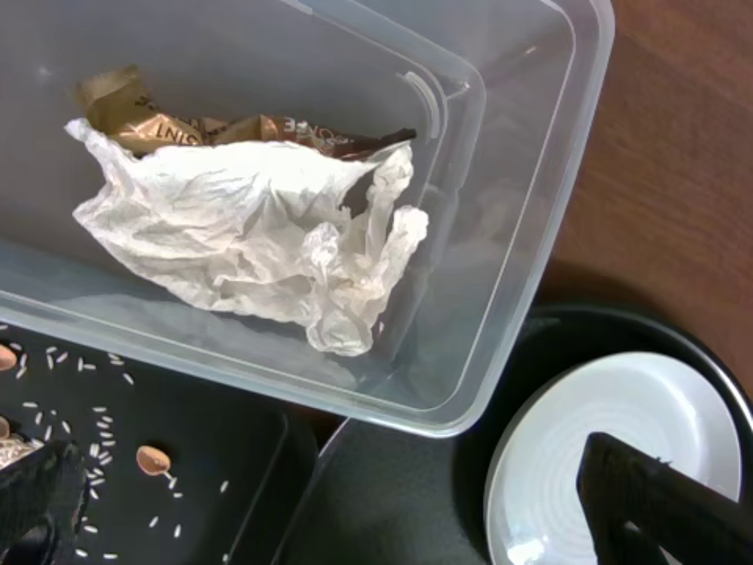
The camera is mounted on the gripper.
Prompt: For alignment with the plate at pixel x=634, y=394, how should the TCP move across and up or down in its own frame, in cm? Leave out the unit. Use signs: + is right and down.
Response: [19.7, 14.1]

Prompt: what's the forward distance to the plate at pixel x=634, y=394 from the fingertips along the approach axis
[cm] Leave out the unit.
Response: 19.8

